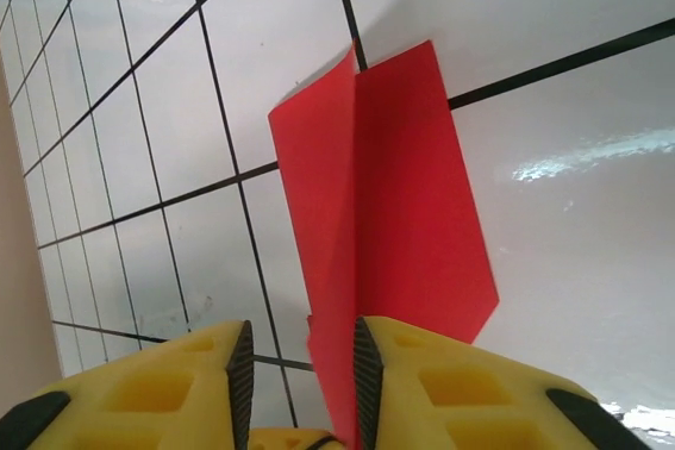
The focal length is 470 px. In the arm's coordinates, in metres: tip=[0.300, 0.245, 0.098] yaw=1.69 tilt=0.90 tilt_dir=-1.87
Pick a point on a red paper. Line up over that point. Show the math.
Red paper: pixel (391, 242)
Spot straight below the gripper: (509, 250)
Offset right in the picture ≈ -0.045 m
Offset up in the picture ≈ -0.007 m
Picture right, in the arm's axes = (cos(yaw), sin(yaw)) = (cos(1.69), sin(1.69)) = (-0.119, 0.993)
Picture up, in the arm's axes = (-sin(yaw), cos(yaw)) = (-0.993, -0.119)
Move = offset right · picture right + offset up · picture up = -0.045 · (-0.119, 0.993) + (-0.007) · (-0.993, -0.119) = (0.012, -0.044) m
Goal = tip + move = (0.300, 0.245) + (0.012, -0.044) = (0.312, 0.201) m
Length of the move = √(0.012² + (-0.044)²) = 0.046 m
Lined up before moving (within 0.02 m)? 0.046 ≥ 0.02, so no
